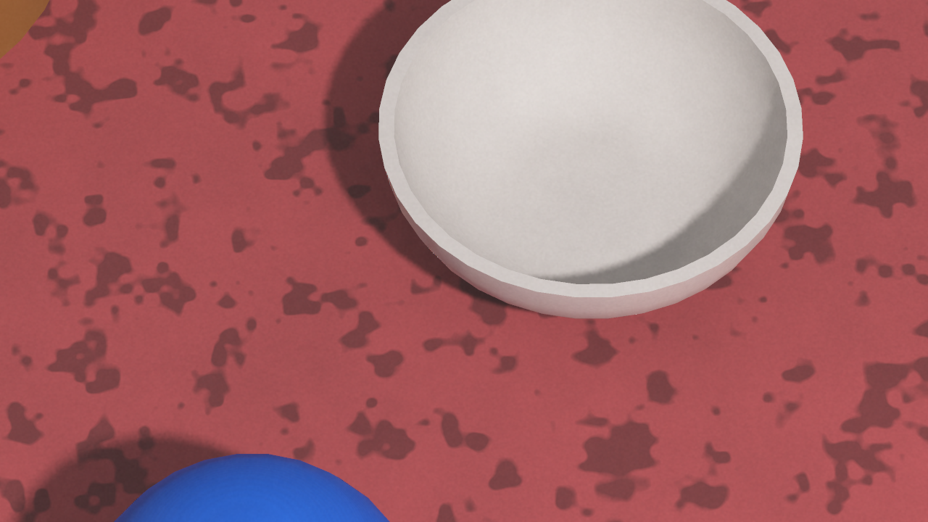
Looking through the camera, the bowl at (590, 147) is about 78.2 centimeters away.
The depth of the spot at (444, 95) is 77.6 centimeters.
In camera coordinates, the spot at (540, 189) has a depth of 77.6 centimeters.
Measured in 3D, the distance from the bowl at (590, 147) to the spot at (749, 180) is 3.5 centimeters.
